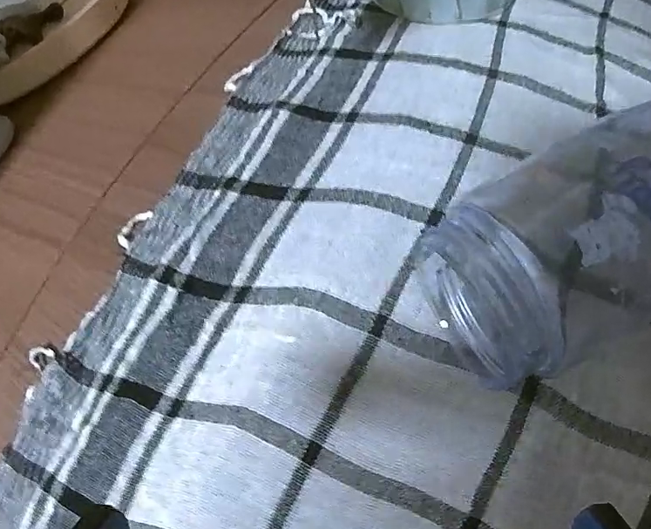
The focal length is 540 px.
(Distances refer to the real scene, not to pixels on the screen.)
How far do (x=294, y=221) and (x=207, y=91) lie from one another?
12.6 cm

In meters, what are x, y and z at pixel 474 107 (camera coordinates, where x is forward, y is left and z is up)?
(0.254, -0.073, 0.081)

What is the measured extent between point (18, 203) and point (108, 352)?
0.484ft

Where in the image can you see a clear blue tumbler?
[593, 236]

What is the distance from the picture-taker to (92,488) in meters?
0.186

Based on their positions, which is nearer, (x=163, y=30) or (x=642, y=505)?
(x=642, y=505)

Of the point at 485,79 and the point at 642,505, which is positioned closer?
the point at 642,505

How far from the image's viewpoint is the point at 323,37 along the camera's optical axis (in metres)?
0.306

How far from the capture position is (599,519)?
0.283 feet

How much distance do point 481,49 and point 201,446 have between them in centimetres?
25.1

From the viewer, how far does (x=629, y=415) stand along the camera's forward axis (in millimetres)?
165

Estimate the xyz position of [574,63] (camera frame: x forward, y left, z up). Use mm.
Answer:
(264, -136, 119)

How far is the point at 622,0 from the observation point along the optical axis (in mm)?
297

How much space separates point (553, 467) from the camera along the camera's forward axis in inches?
6.35

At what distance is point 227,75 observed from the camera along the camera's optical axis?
1.020 ft

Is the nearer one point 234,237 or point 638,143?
point 638,143

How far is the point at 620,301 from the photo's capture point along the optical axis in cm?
14.0

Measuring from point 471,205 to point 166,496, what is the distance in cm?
14.8
